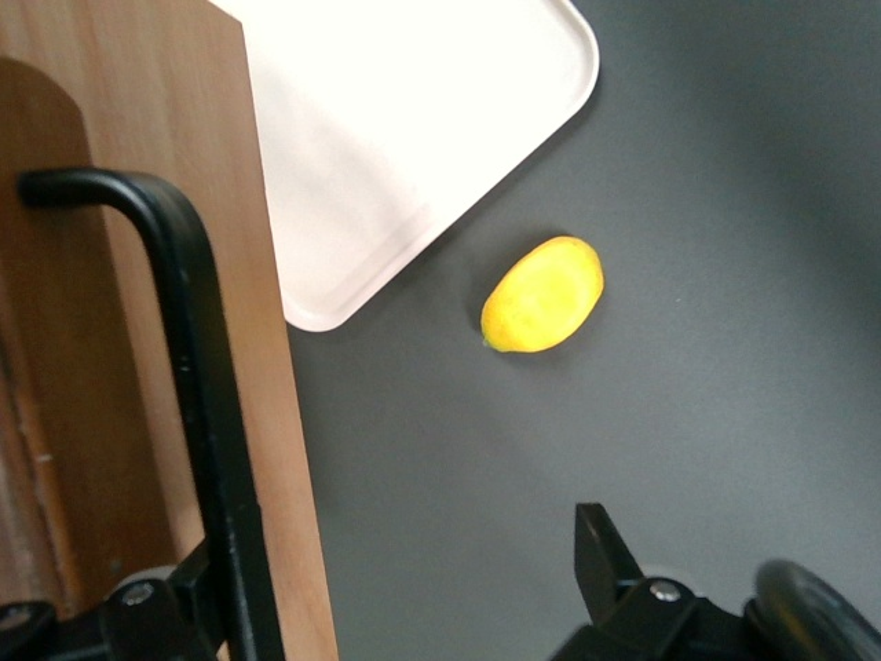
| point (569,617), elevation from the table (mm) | 0 |
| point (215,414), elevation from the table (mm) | 265 |
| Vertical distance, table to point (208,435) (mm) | 267 |
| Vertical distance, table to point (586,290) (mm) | 37 |
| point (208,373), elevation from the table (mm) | 265 |
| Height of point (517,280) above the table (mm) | 40 |
